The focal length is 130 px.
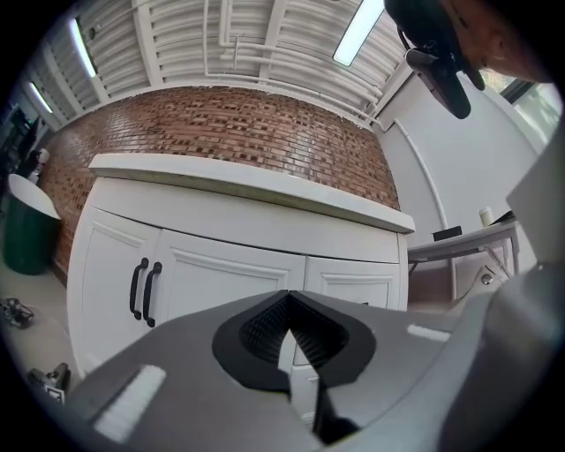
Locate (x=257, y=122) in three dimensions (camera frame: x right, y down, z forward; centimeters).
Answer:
(-23.3, -91.9, 99.7)

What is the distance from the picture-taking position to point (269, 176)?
0.25 m

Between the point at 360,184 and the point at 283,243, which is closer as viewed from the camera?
the point at 283,243

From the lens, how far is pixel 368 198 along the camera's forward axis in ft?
3.40

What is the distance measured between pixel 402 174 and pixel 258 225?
1.75m

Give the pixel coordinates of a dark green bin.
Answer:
[26,233]

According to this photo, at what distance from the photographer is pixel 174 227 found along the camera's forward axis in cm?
22.1

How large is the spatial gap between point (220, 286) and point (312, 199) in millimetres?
243

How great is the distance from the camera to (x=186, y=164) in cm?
21.7

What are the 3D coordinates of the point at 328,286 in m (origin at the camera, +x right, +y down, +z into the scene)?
(0.094, 0.127, 0.256)

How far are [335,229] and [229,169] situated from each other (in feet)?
0.85

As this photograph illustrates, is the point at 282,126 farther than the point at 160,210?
Yes

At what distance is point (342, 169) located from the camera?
1.05m

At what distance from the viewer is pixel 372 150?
1308 millimetres

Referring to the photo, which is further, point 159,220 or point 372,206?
point 372,206

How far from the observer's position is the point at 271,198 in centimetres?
26.5

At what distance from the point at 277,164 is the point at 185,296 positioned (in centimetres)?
91.6

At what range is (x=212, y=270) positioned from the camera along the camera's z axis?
0.718 ft
